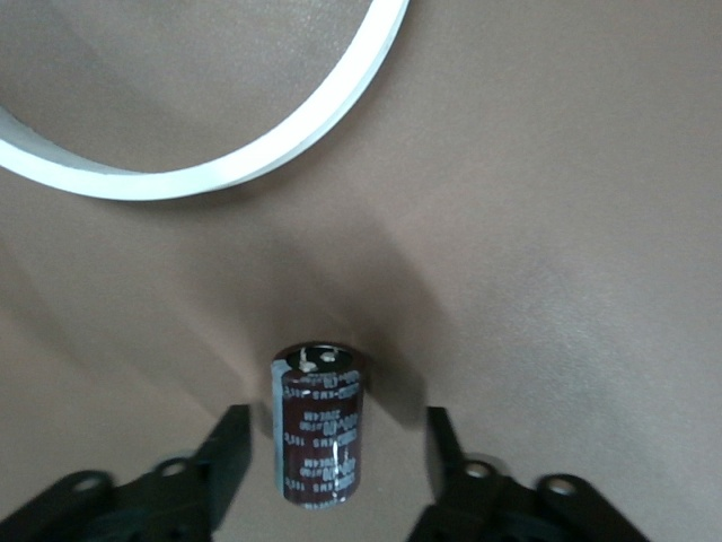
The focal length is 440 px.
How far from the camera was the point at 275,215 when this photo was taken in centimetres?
14.4

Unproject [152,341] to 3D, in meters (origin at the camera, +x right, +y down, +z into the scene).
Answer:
(-0.076, 0.024, 0.157)

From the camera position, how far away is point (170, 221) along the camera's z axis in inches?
5.74

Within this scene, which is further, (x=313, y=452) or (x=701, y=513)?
(x=701, y=513)

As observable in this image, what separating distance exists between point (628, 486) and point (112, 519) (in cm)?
17.4

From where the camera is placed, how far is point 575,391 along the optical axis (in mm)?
157

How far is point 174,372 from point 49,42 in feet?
0.372

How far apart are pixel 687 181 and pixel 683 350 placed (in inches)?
2.31

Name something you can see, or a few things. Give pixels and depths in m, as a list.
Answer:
- capacitor [318,424]: 0.134 m

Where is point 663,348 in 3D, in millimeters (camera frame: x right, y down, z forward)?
(105, 25, 152)

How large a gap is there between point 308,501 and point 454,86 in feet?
0.454

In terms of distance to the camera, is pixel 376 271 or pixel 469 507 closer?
pixel 469 507

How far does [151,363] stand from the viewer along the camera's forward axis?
0.521ft

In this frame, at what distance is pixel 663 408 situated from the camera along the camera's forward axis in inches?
6.20

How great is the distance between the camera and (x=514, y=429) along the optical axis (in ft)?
0.529

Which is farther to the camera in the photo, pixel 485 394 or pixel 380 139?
pixel 485 394

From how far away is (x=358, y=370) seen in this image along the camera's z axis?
14.0cm

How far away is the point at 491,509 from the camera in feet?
0.318
